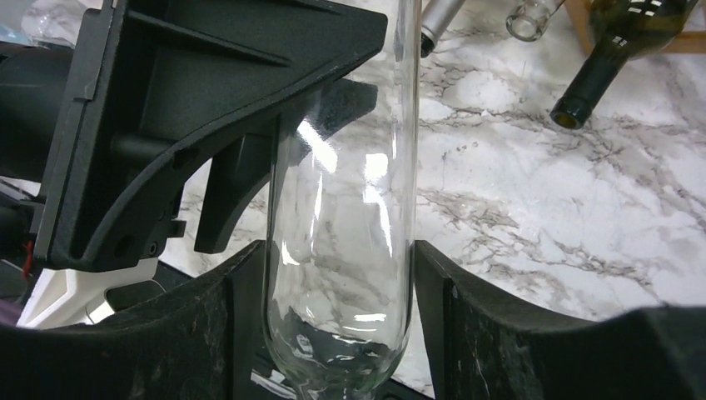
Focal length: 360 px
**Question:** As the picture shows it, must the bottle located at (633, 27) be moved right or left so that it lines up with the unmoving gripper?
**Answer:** left

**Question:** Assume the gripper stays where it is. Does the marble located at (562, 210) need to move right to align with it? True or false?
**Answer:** false

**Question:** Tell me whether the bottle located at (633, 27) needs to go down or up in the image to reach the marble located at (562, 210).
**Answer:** down

